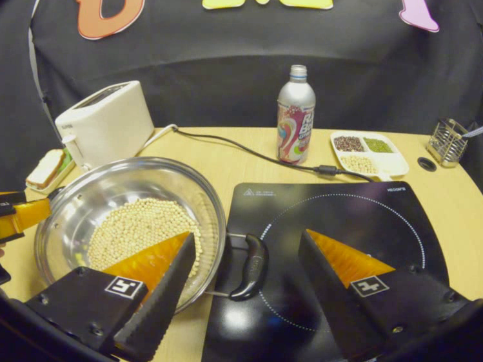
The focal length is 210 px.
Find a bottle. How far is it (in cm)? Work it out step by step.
Pixel: (295, 114)
Edges: (277, 114), (313, 114)
Span in the image = 313 − 277 = 36 px
Physical span ≈ 6.4 cm
Distance from the camera = focal length × physical span / span in the image = 210 × 6.4 / 36 = 37.3 cm
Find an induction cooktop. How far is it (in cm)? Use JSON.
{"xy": [345, 210], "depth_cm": 23.9}
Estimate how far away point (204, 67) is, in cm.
55.9
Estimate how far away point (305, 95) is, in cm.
32.4
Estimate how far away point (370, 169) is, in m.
0.356
